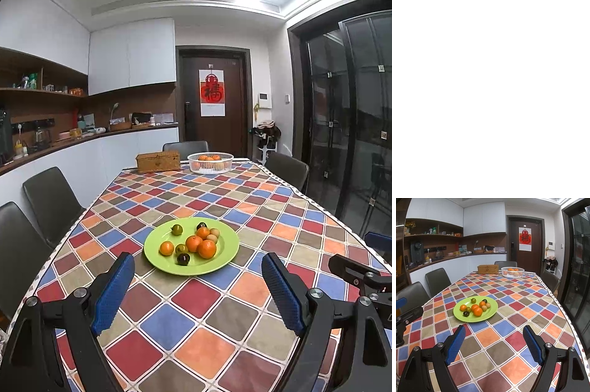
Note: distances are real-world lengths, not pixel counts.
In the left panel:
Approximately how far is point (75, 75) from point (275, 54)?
2.37m

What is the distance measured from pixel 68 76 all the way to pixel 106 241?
6.543 ft

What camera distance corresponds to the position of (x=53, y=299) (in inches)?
10.55

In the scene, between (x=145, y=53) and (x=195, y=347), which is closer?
(x=195, y=347)

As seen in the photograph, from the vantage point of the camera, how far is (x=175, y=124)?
2.02 metres

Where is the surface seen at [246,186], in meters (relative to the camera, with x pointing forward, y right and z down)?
(0.807, 0.218, -0.042)

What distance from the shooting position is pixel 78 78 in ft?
4.99

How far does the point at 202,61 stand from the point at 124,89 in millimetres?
1098

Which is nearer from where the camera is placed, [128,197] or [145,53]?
[128,197]

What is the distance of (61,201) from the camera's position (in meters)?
0.95

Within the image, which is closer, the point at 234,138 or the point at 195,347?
the point at 195,347

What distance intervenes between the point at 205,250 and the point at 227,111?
2.41 metres

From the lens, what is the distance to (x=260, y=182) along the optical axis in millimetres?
828

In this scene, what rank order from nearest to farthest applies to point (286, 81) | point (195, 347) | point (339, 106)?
point (195, 347)
point (339, 106)
point (286, 81)

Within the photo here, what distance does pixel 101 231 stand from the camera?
51.6 cm

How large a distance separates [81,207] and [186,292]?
3.683ft

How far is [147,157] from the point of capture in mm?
1049

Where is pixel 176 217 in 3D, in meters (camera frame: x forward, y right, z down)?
(0.571, -0.059, 0.066)

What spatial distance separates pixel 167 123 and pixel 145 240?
198.4cm

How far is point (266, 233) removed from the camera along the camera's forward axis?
1.555ft

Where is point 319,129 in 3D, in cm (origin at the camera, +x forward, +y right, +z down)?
(154.1, 125.0, -69.4)

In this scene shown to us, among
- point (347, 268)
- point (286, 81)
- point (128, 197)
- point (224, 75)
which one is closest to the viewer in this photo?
point (347, 268)

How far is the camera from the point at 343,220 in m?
1.29
